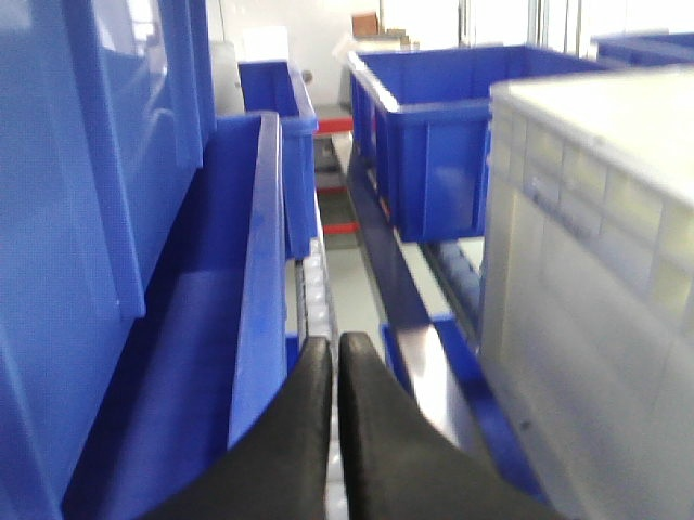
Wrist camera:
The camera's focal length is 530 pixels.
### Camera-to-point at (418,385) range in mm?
I'd say 379 mm.

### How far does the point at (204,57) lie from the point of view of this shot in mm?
Roughly 493 mm from the viewpoint.

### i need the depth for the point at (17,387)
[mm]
Around 160 mm.

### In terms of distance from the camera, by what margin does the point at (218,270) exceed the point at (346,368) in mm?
The gap is 466 mm.

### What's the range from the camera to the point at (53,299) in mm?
That's 190 mm.

